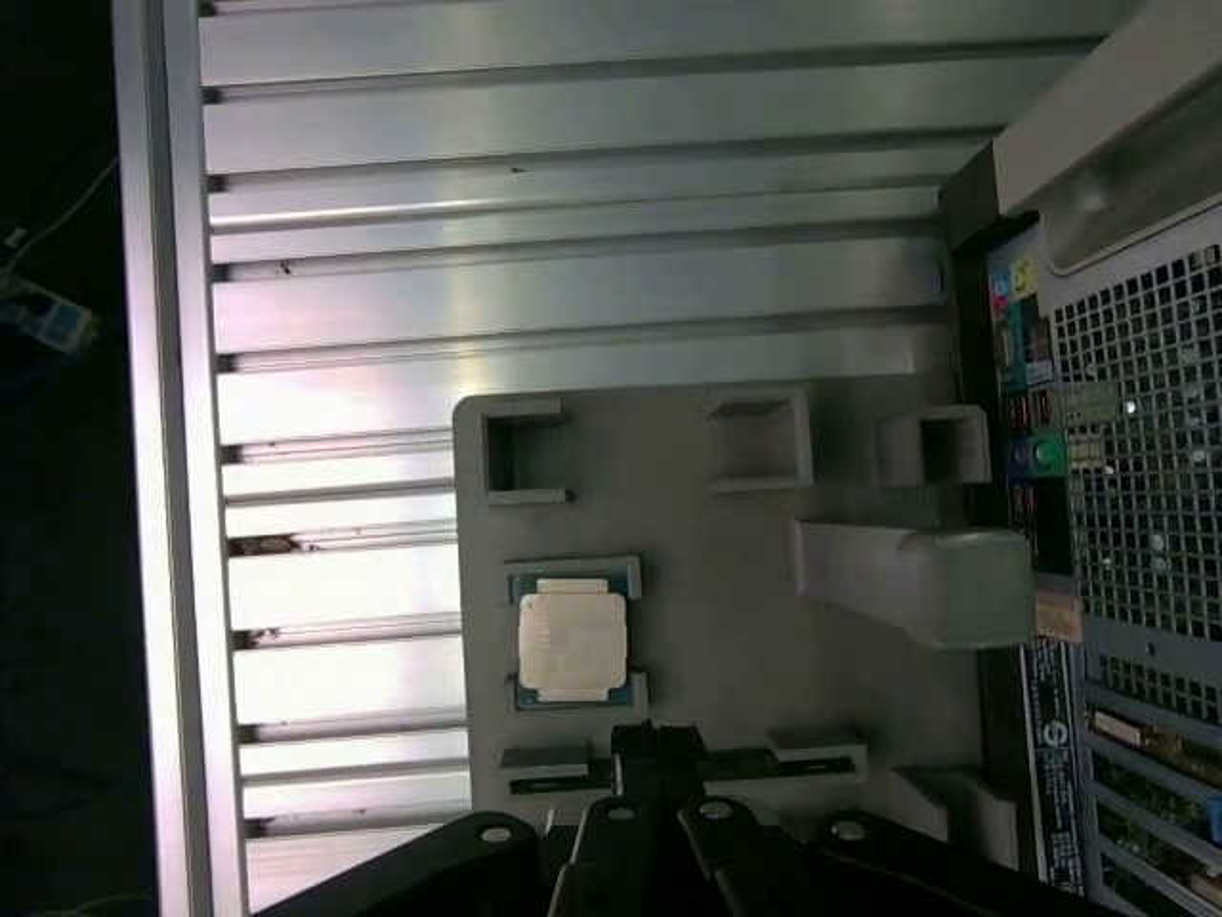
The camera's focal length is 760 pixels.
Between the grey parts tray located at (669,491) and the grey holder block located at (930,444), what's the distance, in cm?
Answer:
~10.9 cm
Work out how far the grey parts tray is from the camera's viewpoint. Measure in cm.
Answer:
~32.0 cm
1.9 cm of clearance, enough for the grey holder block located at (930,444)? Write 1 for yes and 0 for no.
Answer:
0
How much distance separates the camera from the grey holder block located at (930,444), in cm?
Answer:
~31.0 cm
